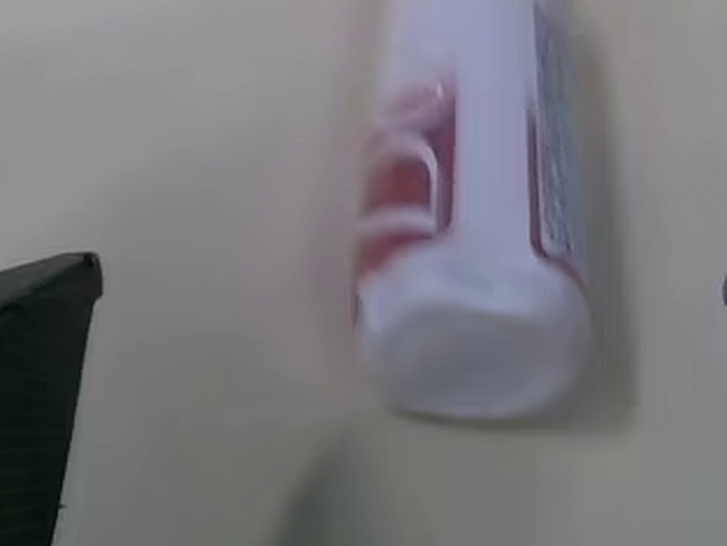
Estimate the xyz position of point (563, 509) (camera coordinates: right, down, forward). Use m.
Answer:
(0.031, 0.037, 0.146)

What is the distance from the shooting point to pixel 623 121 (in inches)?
8.22

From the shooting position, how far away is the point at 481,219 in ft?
0.47

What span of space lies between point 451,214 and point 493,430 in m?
0.04

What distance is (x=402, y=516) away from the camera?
0.14 metres

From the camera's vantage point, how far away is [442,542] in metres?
0.14

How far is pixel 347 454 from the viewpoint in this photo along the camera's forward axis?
0.15 m

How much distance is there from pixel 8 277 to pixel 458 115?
91 mm

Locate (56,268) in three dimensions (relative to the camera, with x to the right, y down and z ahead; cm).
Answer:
(-3.1, 0.0, 9.1)

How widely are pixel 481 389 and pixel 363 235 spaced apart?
0.104ft

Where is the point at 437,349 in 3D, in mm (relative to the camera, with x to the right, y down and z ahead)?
(12, 12, 144)

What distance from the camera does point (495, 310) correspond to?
140 mm

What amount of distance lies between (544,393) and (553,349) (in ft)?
0.04

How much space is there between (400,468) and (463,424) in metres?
0.01

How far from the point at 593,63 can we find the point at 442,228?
9.9cm

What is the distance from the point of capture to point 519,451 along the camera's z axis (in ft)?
0.50

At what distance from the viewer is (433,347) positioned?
14.4cm

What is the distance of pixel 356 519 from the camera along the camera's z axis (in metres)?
0.14
